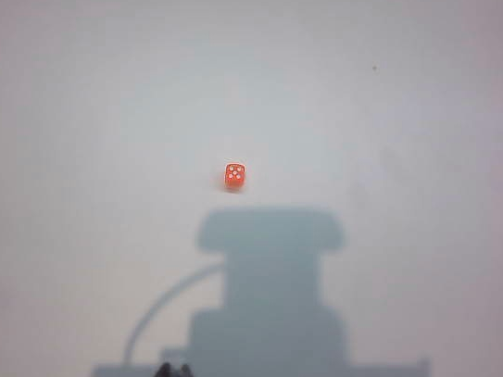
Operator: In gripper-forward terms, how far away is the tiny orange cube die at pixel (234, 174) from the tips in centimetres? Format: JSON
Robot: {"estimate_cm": 17.3}
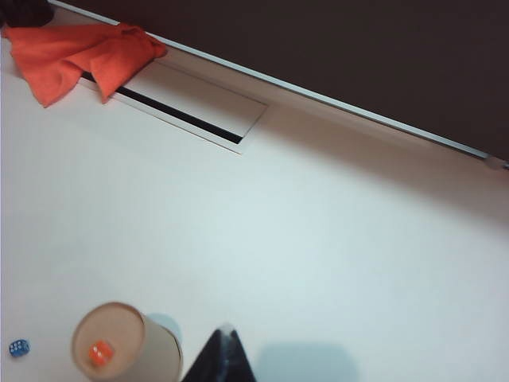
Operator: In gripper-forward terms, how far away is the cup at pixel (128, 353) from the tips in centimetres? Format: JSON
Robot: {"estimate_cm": 9.5}
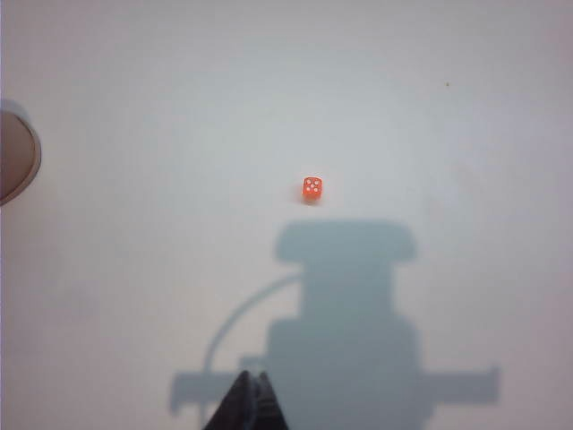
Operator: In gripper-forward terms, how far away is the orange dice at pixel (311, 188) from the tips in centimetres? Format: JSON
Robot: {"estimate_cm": 17.4}
